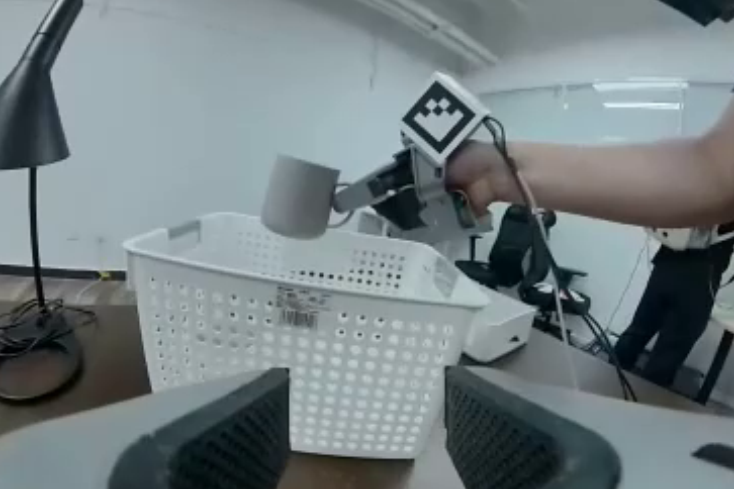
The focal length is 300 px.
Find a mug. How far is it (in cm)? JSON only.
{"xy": [304, 197], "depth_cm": 33.4}
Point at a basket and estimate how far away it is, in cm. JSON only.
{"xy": [298, 326], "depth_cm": 25.4}
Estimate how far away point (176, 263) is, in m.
0.236
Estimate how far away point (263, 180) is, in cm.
262.4
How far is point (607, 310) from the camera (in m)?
2.193
